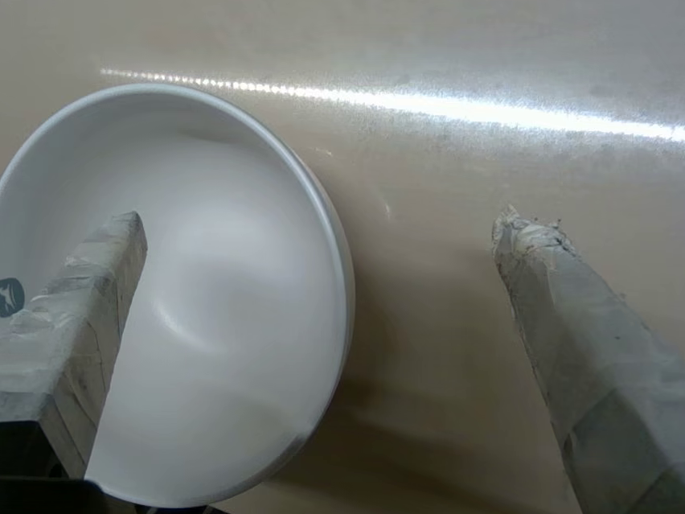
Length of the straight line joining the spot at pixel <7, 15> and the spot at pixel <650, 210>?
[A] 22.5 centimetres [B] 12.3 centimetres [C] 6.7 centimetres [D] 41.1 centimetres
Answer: A
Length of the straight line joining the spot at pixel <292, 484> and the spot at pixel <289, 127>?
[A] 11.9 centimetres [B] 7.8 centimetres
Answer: A
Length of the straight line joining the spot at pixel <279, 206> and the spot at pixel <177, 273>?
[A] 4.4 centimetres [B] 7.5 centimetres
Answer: A
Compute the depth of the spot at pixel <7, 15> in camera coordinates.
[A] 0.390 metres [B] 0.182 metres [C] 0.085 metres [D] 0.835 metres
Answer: B
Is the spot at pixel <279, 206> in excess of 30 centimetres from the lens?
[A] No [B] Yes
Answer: A
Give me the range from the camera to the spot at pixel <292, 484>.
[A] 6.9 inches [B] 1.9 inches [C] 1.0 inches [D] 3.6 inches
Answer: A
